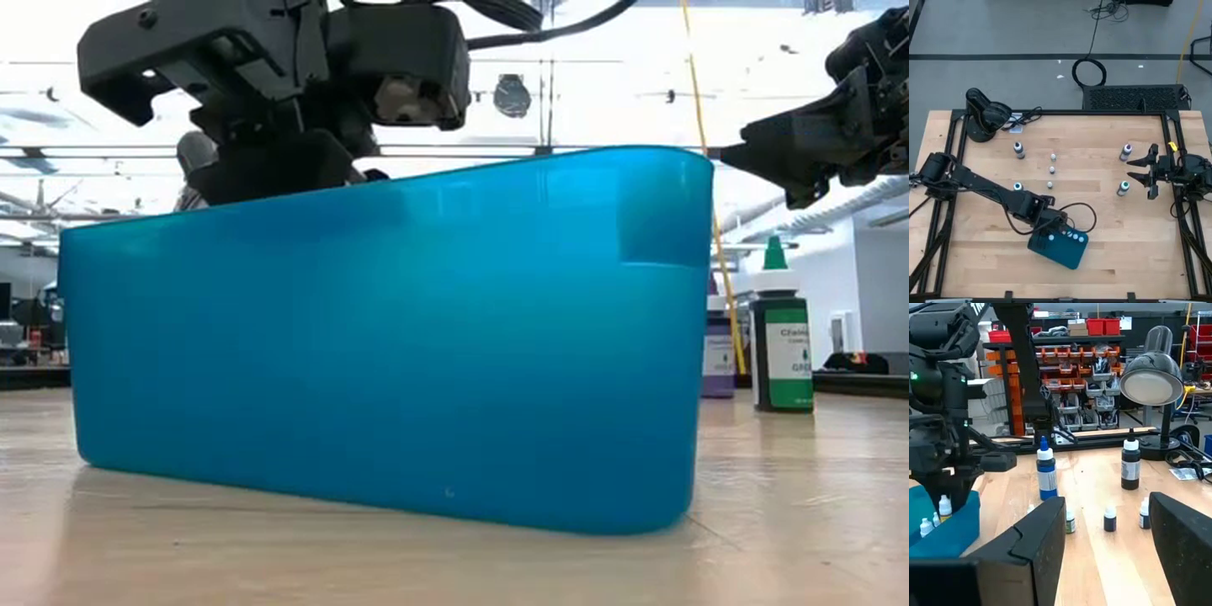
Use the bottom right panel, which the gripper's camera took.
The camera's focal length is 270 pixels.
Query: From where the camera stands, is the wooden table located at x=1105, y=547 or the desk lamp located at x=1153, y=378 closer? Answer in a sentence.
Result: Pretty sure it's the wooden table.
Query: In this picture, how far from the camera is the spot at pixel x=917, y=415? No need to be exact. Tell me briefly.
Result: 0.32 m, roughly.
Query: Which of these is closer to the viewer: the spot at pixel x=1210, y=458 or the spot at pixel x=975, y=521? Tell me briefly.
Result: The spot at pixel x=975, y=521, by the look of it.
